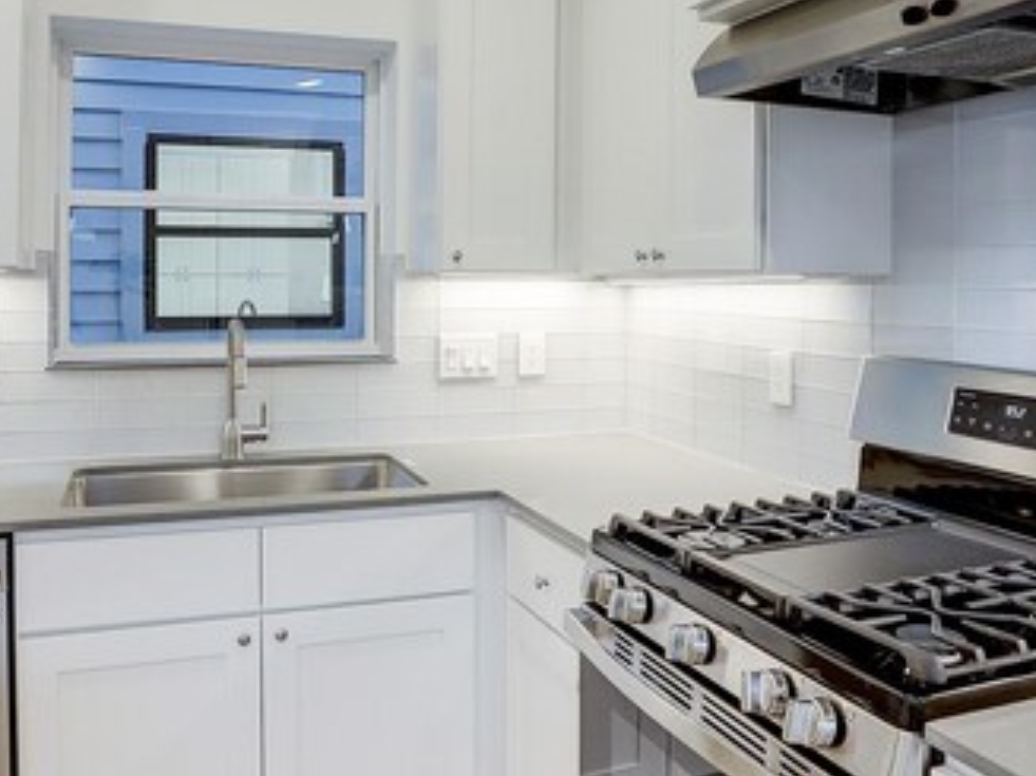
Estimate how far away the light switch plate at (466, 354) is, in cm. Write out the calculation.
Endpoints: (436, 357), (498, 357)
Physical span: about 17.2 cm
Apparent span = 498 - 436 = 62 px
Focal length: about 1040 px
Depth = focal length * physical span / apparent span = 1040 * 17.2 / 62 = 288.5 cm
